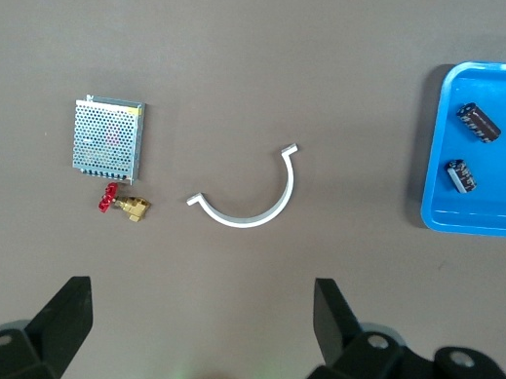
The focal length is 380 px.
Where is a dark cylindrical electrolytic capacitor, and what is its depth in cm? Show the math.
Position in the image: (473, 117)
Edge pixels: (463, 106), (494, 139)
Apparent span = sqrt((494 - 463)^2 + (139 - 106)^2) = 45 px
Physical span ≈ 6.6 cm
Distance from the camera = focal length * physical span / apparent span = 380 * 6.6 / 45 = 55.7 cm
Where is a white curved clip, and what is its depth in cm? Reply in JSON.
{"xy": [237, 222], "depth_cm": 62.5}
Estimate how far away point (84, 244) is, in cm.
66.9
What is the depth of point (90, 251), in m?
0.672
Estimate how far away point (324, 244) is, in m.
0.642
